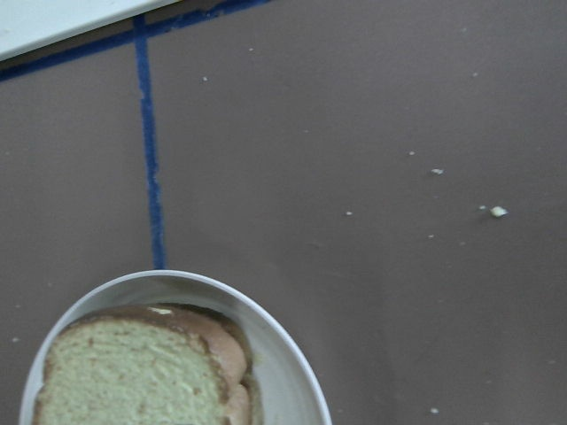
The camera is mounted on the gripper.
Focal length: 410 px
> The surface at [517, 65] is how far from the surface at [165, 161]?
22.3 centimeters
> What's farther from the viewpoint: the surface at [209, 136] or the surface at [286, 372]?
the surface at [209, 136]
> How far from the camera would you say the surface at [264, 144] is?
26.3 centimeters
